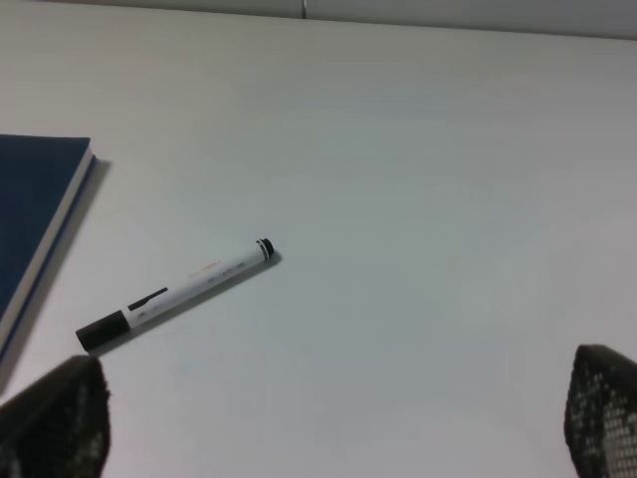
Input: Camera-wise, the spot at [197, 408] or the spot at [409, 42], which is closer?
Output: the spot at [197, 408]
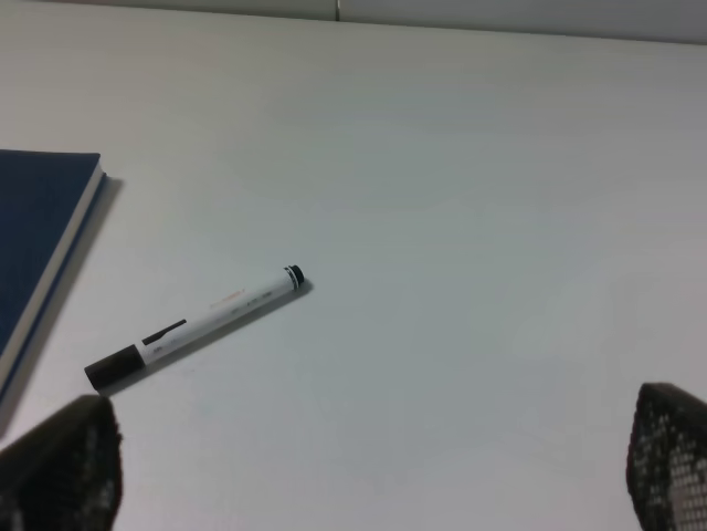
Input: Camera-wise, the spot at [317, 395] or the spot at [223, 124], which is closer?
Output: the spot at [317, 395]
